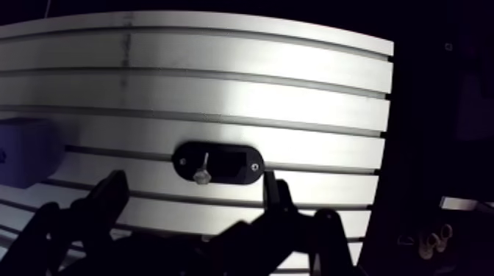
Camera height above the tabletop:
31.9cm
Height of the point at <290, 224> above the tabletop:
21.5cm
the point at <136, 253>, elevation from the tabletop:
23.7cm
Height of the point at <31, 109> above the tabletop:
0.0cm
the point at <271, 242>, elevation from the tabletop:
22.4cm
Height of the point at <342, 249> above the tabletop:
23.5cm
